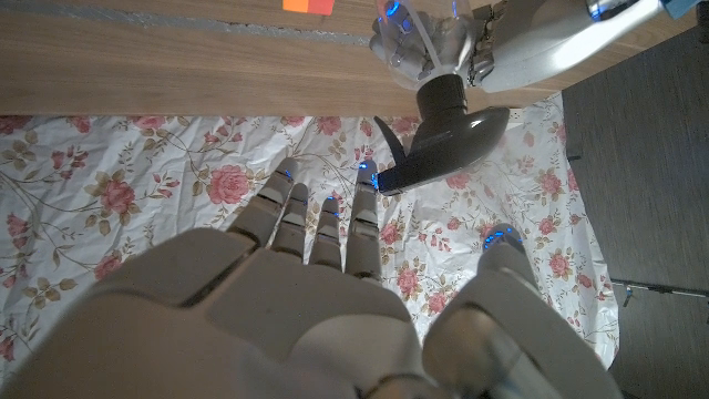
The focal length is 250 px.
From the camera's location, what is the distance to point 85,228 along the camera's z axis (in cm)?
45.8

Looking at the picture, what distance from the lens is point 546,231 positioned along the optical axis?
2.649 ft

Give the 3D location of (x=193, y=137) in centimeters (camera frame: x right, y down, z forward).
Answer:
(-34.9, -13.7, 52.3)

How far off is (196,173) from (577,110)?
2.11 m

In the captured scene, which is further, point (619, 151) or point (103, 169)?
point (619, 151)

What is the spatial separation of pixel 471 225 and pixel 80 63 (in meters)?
0.80

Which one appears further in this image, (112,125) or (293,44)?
(112,125)

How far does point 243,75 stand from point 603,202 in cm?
204.0

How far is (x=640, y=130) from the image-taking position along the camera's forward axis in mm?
1368

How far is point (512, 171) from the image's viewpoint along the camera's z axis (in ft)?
2.70

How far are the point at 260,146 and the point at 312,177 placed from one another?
132 millimetres

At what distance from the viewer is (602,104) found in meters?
1.49

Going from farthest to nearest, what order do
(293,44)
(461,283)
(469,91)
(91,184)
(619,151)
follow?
1. (619,151)
2. (461,283)
3. (469,91)
4. (91,184)
5. (293,44)

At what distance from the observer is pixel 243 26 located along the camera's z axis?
0.31 m

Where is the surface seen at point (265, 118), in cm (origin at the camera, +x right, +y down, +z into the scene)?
(-21.5, -19.2, 57.0)

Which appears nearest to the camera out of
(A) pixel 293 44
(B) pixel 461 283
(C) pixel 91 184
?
(A) pixel 293 44

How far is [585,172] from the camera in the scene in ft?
5.20

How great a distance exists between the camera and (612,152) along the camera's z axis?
1470 millimetres

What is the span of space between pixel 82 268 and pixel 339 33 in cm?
58.8

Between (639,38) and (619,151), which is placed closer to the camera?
(639,38)

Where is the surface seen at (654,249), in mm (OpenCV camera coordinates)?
(1645, 215, 1382)

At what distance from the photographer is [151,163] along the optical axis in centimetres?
49.6

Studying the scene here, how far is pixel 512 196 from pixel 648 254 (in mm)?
1305
